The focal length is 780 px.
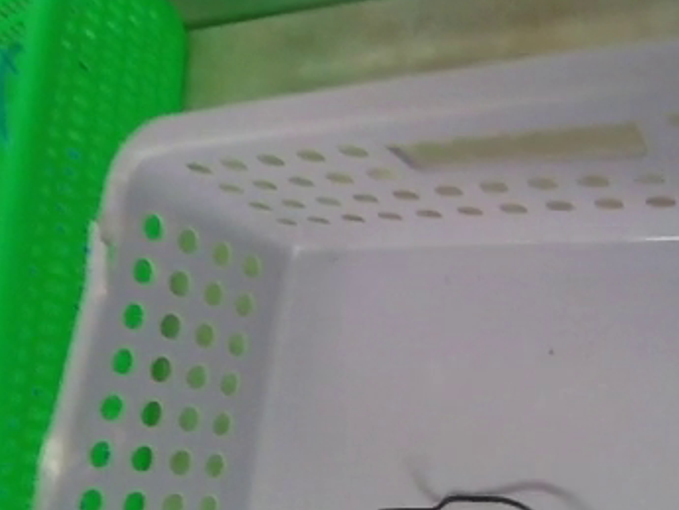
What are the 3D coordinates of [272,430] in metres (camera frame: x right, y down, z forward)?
(-0.025, 0.066, 0.290)

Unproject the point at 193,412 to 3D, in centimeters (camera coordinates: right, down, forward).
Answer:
(-5.2, 5.7, 27.9)

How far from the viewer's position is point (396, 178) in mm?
231

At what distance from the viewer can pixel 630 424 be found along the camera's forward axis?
21.7cm

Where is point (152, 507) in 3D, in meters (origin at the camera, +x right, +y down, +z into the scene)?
(-0.063, 0.086, 0.263)

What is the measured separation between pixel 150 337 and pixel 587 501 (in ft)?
0.489

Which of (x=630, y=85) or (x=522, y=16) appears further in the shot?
(x=522, y=16)

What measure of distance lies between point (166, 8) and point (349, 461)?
0.730 feet

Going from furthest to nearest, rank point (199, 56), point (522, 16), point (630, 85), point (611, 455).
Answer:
point (199, 56), point (522, 16), point (611, 455), point (630, 85)

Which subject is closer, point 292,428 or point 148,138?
point 148,138

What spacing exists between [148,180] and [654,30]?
0.171m

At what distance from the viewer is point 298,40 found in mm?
345

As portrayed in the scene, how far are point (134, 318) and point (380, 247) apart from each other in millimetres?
89

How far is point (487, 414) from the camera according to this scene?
0.243 m

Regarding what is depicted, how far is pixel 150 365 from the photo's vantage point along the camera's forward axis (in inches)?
10.36

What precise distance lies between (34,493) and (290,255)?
12.4 cm

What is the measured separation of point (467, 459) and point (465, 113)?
114 mm

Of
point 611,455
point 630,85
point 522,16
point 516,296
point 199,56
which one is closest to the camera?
point 630,85

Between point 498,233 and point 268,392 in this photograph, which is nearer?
point 498,233

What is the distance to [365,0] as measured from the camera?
1.080 feet

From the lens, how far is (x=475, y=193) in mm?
233

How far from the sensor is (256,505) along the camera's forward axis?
0.284 m

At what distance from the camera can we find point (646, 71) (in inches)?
6.40
